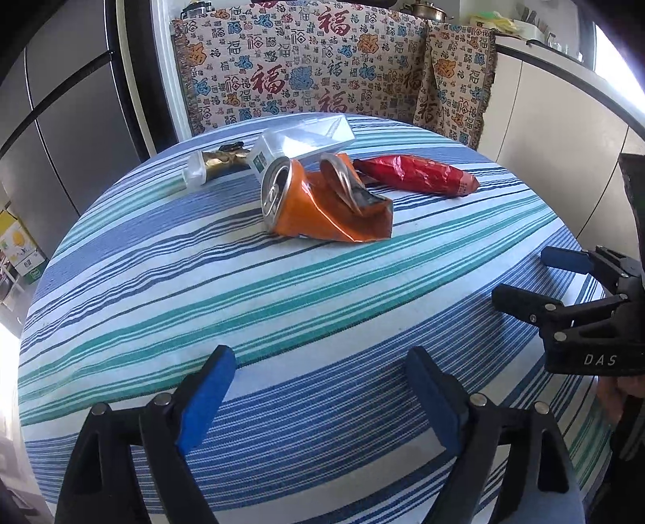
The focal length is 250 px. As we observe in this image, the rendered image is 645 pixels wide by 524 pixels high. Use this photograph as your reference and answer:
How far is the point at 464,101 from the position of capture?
0.678 metres

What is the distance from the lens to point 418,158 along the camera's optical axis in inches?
8.04

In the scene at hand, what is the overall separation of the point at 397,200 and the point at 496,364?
0.151 meters

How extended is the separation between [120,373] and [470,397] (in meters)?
0.177

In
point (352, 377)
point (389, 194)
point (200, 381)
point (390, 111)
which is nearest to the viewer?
point (200, 381)

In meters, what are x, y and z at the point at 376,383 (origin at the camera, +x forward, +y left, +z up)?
(0.106, -0.026, -0.057)

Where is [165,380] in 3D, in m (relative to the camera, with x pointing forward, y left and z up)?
(0.102, 0.084, -0.062)

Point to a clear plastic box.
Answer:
(303, 141)

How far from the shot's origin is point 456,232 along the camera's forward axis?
0.588 feet

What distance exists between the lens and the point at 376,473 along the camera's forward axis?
0.076 metres

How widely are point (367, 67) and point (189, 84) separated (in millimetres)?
645

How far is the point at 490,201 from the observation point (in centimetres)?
21.8

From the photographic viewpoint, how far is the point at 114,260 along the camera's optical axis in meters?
0.159

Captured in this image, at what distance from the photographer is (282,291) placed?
0.463ft

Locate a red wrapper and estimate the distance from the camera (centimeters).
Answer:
(416, 175), 20.3 centimeters

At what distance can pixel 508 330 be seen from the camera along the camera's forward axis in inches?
4.73

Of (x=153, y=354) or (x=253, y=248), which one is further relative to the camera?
(x=253, y=248)

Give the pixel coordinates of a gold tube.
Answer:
(214,165)

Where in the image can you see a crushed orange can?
(319, 201)

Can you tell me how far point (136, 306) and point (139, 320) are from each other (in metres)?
0.013

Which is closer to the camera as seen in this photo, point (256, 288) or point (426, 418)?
point (426, 418)
